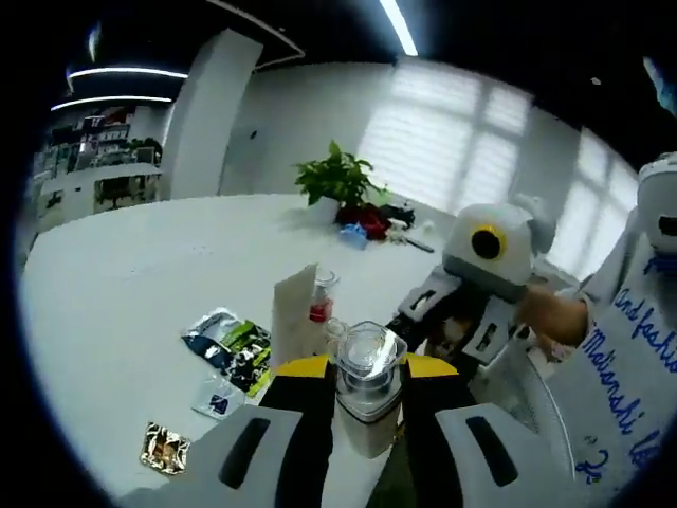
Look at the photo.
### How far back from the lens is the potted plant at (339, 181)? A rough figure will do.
roughly 90 cm

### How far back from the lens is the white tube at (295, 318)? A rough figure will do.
roughly 18 cm

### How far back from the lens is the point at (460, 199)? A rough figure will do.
roughly 205 cm

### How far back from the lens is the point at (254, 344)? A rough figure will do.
roughly 30 cm

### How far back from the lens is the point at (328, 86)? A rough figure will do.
roughly 217 cm

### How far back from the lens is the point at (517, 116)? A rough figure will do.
roughly 159 cm

